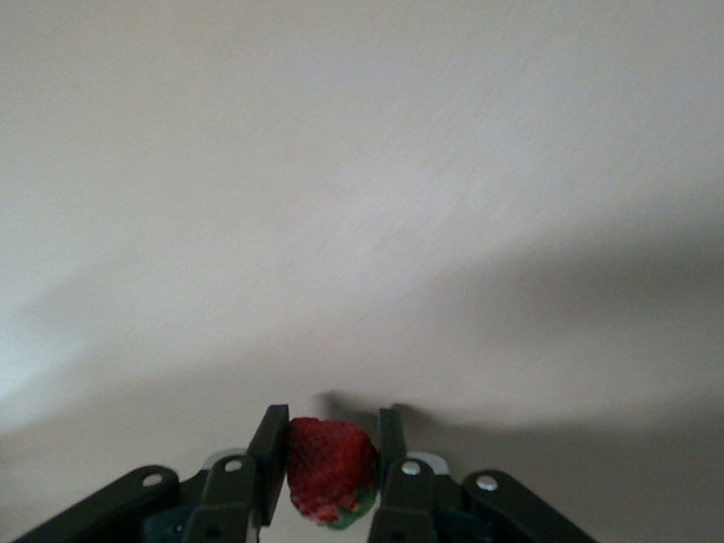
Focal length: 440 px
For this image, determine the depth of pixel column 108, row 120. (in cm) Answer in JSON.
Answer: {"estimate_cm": 21.2}
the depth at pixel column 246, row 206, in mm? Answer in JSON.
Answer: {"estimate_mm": 181}
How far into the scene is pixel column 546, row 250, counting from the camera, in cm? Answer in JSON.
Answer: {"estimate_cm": 13.4}
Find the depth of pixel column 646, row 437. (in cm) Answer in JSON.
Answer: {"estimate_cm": 12.7}
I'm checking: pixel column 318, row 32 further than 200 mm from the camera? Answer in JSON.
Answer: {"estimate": false}
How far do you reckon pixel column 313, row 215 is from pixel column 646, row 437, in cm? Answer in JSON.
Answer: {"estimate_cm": 13.1}
